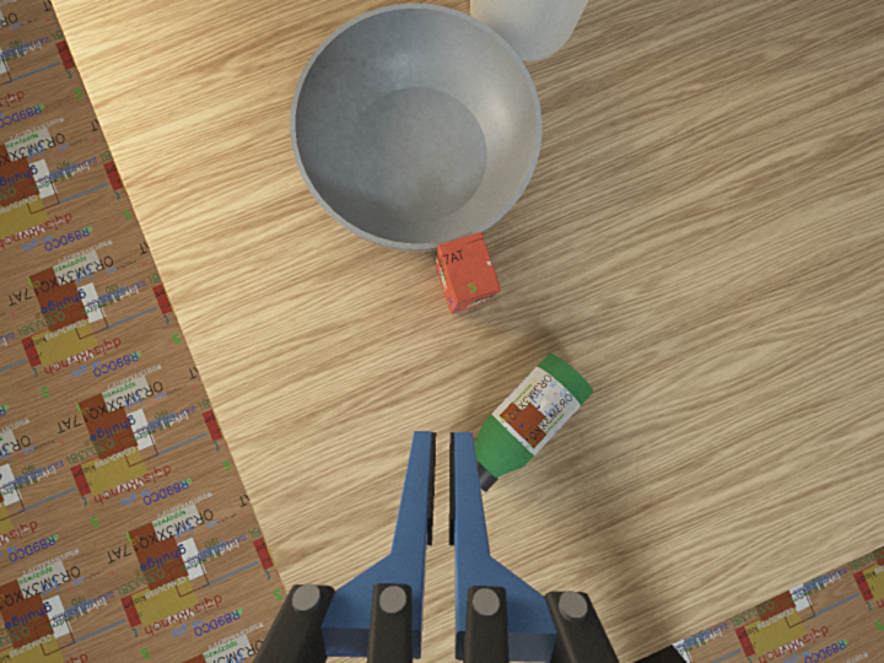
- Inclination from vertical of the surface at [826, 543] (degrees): 90
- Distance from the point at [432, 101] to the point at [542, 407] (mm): 269
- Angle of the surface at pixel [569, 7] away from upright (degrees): 2
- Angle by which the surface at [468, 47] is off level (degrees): 67
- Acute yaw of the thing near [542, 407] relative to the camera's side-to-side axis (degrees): 46
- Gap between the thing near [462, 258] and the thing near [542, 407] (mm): 64
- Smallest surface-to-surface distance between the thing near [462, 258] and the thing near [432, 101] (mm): 4
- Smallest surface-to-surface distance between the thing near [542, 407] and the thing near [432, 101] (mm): 107
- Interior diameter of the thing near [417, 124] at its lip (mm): 178
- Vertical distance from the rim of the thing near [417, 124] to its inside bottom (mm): 47
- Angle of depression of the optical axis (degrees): 87
